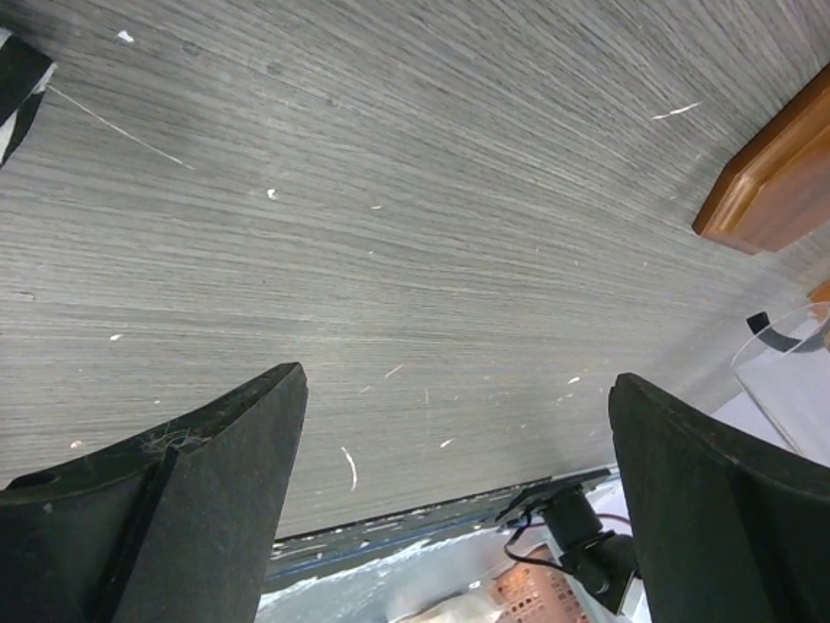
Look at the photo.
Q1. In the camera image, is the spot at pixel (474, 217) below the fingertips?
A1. No.

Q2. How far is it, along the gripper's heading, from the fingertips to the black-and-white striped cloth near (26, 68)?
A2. 0.9 in ahead.

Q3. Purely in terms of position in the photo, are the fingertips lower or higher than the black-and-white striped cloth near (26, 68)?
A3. The fingertips are lower in the photo.

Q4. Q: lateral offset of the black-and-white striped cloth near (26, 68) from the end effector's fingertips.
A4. Looks like 3.2 in to the left.

